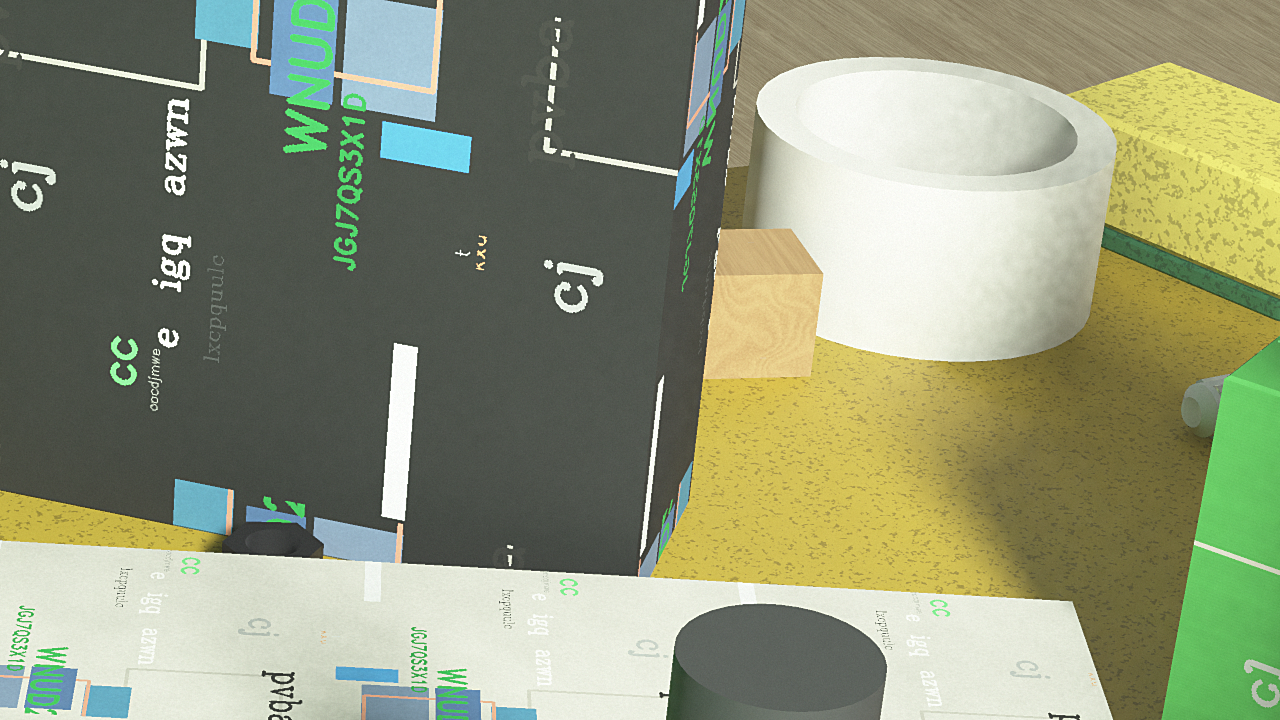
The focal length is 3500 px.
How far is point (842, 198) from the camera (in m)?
0.90
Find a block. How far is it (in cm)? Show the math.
Position in the image: (762, 306)
Edge pixels: (757, 377), (774, 229)
Size in the image = √((774 − 757)² + (377 − 229)²) = 149 px
Actual size ≈ 4.0 cm
Depth = focal length × actual size ÷ size in the image = 3500 × 4.0 ÷ 149 = 94.0 cm
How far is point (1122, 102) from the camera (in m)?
0.99
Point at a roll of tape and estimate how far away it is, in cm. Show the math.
Position in the image: (928, 229)
Edge pixels: (747, 185), (1102, 233)
Size in the image = √((1102 − 747)² + (233 − 185)²) = 358 px
Actual size ≈ 9.5 cm
Depth = focal length × actual size ÷ size in the image = 3500 × 9.5 ÷ 358 = 92.9 cm
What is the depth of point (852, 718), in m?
0.48
